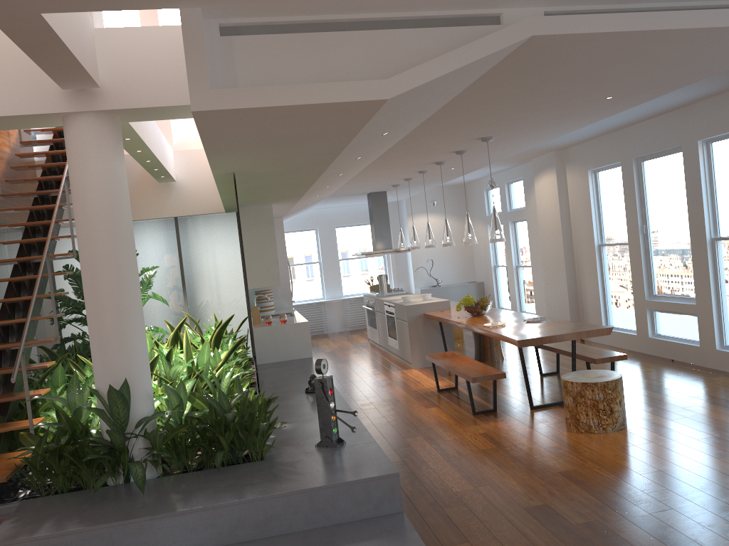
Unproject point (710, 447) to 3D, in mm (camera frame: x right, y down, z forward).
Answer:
(2365, 1193, 4310)

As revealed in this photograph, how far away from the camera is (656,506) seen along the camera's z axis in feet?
11.5

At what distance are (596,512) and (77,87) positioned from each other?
3.81 m

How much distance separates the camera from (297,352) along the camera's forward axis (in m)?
7.65

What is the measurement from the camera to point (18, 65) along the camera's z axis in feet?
11.8

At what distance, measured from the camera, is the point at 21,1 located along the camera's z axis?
247 cm

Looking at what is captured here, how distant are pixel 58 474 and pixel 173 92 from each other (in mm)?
2329

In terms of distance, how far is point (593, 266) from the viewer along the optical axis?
850cm

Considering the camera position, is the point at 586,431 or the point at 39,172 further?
the point at 39,172

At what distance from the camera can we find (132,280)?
12.6 ft

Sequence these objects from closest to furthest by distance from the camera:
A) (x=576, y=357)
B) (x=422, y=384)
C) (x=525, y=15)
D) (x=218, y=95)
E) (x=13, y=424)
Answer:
(x=218, y=95) < (x=525, y=15) < (x=13, y=424) < (x=576, y=357) < (x=422, y=384)

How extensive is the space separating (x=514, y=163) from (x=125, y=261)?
7.37 m

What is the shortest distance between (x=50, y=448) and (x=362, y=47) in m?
2.83

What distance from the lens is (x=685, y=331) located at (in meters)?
6.96

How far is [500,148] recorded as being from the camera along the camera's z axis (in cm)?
680

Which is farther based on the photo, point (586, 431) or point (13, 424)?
point (586, 431)

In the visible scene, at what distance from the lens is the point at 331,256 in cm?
1285

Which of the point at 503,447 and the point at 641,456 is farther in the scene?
the point at 503,447

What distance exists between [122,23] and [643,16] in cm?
803

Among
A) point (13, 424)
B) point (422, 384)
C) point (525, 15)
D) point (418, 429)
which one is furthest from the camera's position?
point (422, 384)

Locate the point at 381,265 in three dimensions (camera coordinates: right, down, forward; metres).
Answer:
(0.36, -0.16, 13.16)

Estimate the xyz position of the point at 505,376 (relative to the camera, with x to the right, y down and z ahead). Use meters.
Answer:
(1.24, 0.91, 5.58)

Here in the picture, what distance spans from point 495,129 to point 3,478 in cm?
447
